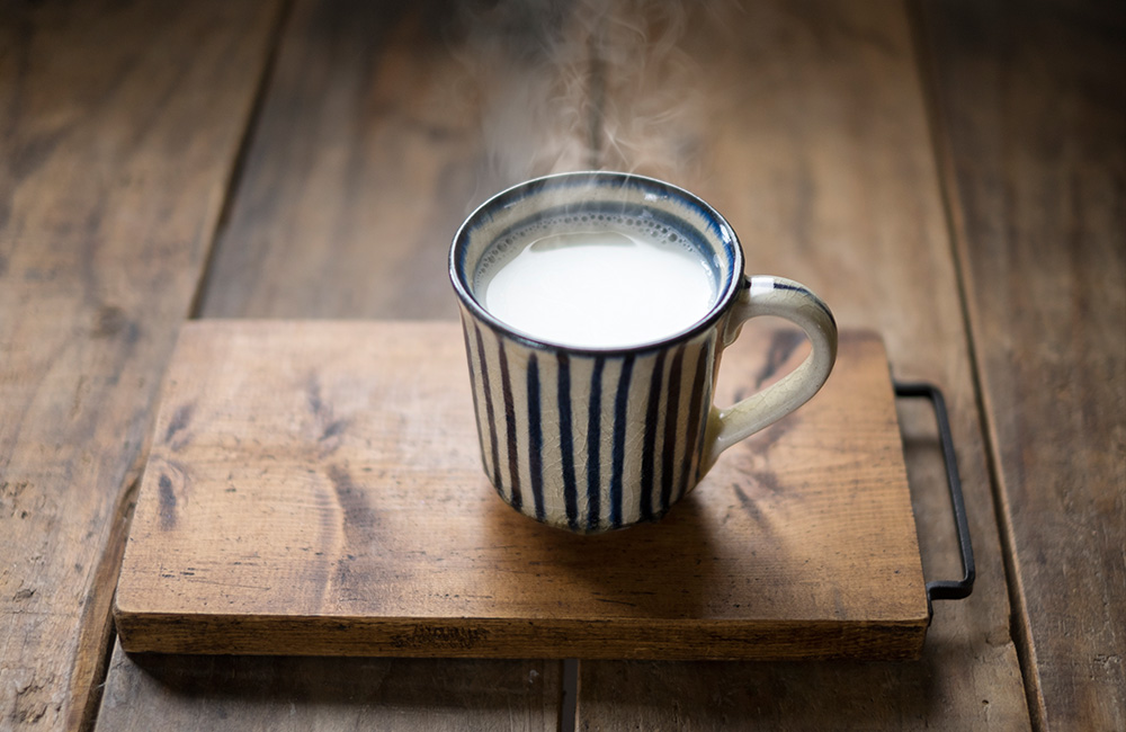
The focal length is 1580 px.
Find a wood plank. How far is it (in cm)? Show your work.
Location: (464, 573)
Endpoints: (143, 494), (914, 539)
Size in the image = sqrt((914 - 143)**2 + (539 - 494)**2) = 772 px
True size ~ 23.4 cm
Distance from the camera = focal length * true size / size in the image = 1580 * 23.4 / 772 = 47.9 cm
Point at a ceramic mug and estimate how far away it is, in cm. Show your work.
Location: (618, 392)
Endpoints: (564, 527), (669, 186)
Size in the image = sqrt((669 - 564)**2 + (527 - 186)**2) = 357 px
True size ~ 10.2 cm
Distance from the camera = focal length * true size / size in the image = 1580 * 10.2 / 357 = 45.1 cm
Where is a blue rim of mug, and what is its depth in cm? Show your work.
Location: (596, 180)
Endpoints: (449, 252), (742, 259)
Size in the image = sqrt((742 - 449)**2 + (259 - 252)**2) = 293 px
True size ~ 8.4 cm
Distance from the camera = focal length * true size / size in the image = 1580 * 8.4 / 293 = 45.3 cm
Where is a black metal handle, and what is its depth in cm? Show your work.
Location: (956, 494)
Endpoints: (929, 384), (961, 598)
Size in the image = sqrt((961 - 929)**2 + (598 - 384)**2) = 216 px
True size ~ 6.9 cm
Distance from the camera = focal length * true size / size in the image = 1580 * 6.9 / 216 = 50.5 cm
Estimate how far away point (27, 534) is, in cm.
49.7
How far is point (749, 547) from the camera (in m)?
0.48
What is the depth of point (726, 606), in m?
0.46
